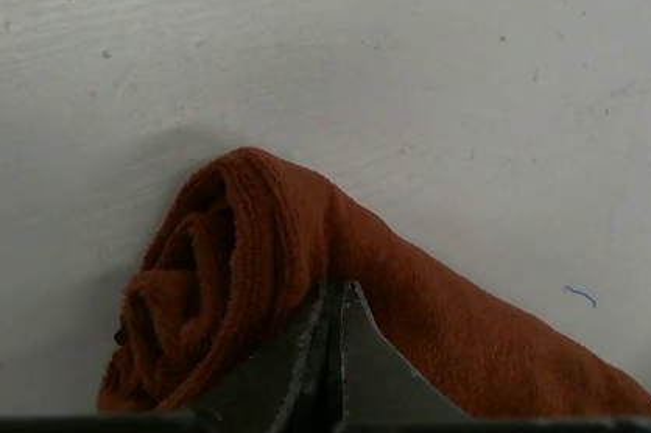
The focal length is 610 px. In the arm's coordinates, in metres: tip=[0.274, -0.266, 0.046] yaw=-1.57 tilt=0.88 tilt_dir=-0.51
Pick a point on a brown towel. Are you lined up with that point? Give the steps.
Brown towel: pixel (256, 229)
Going straight down, the gripper lands at: (278, 259)
Gap right in the image ≈ -0.021 m
Gap up in the image ≈ 0.016 m
Image right, in the arm's axes = (cos(yaw), sin(yaw)) = (cos(-1.57), sin(-1.57)) = (0.001, -1.000)
Image up, in the arm's axes = (-sin(yaw), cos(yaw)) = (1.000, 0.001)
Move = gap right × image right + gap up × image up = -0.021 × (0.001, -1.000) + 0.016 × (1.000, 0.001) = (0.016, 0.021) m
New position = tip + move = (0.274, -0.266) + (0.016, 0.021) = (0.290, -0.245) m
Length of the move = √(0.016² + 0.021²) = 0.026 m
Lined up (within 0.02 m)? 0.026 ≥ 0.02, so no
